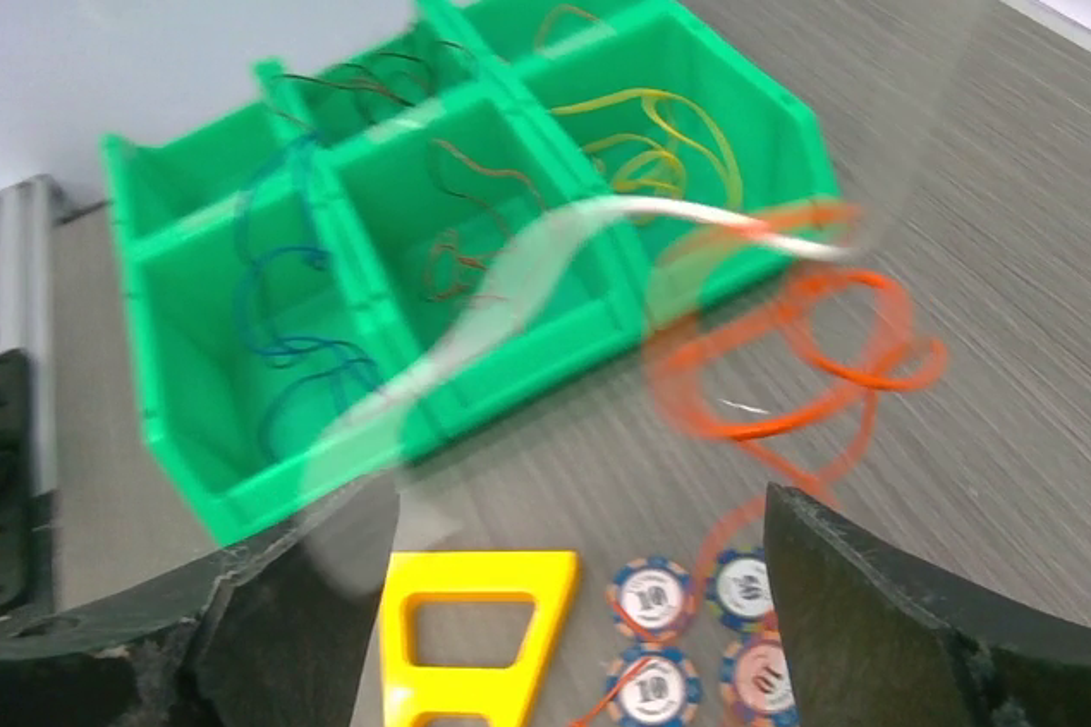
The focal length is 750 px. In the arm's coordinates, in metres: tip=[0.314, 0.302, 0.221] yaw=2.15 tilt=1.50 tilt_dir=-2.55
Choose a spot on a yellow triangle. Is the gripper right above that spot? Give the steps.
Yellow triangle: at (432, 691)
Where the gripper would land: (659, 726)
Offset right in the image ≈ -0.097 m
Offset up in the image ≈ 0.014 m
Image right, in the arm's axes = (cos(yaw), sin(yaw)) = (cos(2.15), sin(2.15)) = (-0.547, 0.837)
Image up, in the arm's axes = (-sin(yaw), cos(yaw)) = (-0.837, -0.547)
Move = offset right * image right + offset up * image up = -0.097 * (-0.547, 0.837) + 0.014 * (-0.837, -0.547) = (0.041, -0.089) m
Target = tip + move = (0.314, 0.302) + (0.041, -0.089) = (0.355, 0.213) m
Distance to move = sqrt(0.041^2 + (-0.089)^2) = 0.098 m
Lined up (within 0.02 m)? 0.098 >= 0.02, so no
